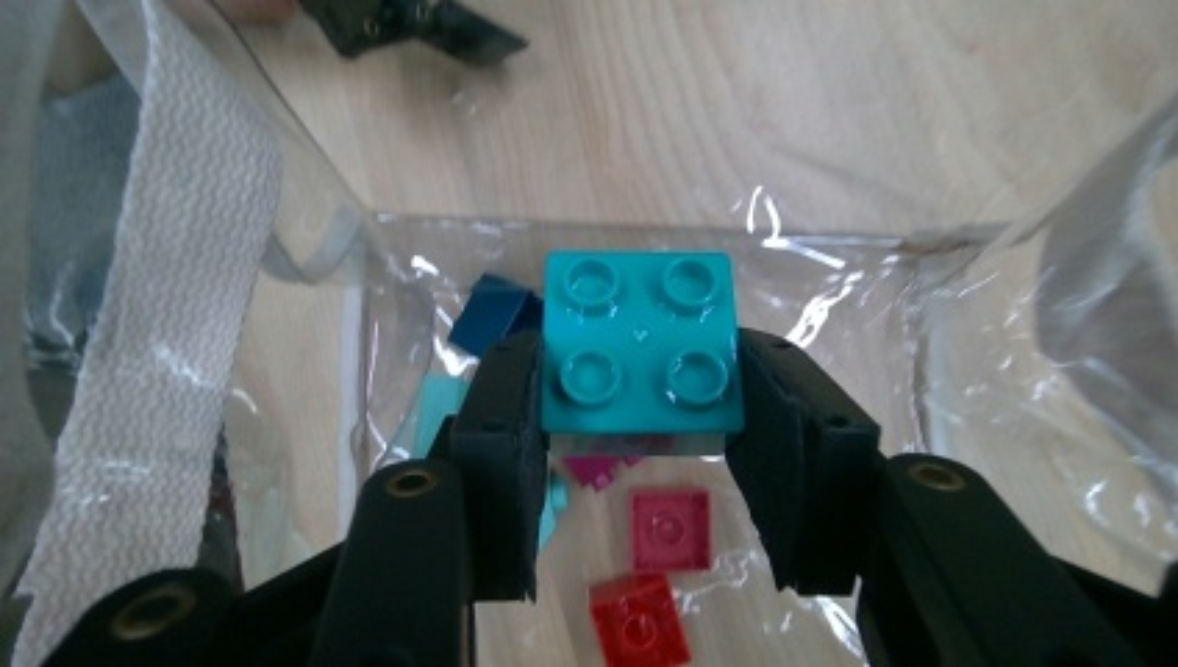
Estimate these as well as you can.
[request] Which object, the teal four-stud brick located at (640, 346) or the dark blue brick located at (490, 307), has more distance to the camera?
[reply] the dark blue brick
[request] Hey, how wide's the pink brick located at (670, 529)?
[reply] approx. 3.0 cm
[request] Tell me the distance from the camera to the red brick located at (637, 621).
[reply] approx. 22.5 cm
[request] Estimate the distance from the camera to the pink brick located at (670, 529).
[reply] approx. 23.7 cm
